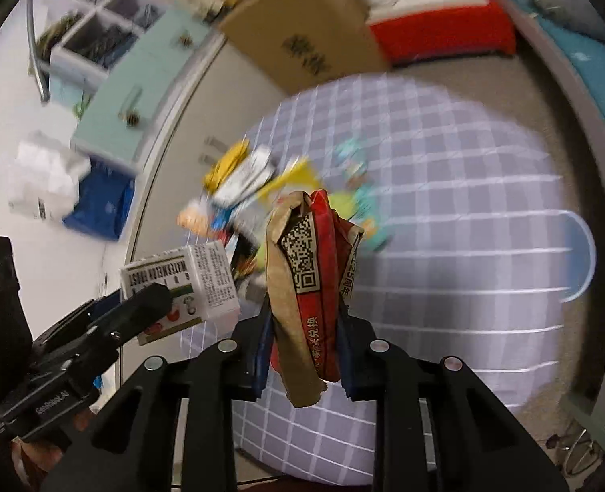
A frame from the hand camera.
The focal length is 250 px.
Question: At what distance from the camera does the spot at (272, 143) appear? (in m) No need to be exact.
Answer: 0.37 meters.

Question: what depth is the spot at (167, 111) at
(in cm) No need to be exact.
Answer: 69 centimeters.

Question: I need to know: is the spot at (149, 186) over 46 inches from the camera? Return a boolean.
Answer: False

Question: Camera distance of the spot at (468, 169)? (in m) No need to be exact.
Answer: 0.19 meters.

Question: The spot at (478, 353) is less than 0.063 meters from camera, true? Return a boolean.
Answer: False

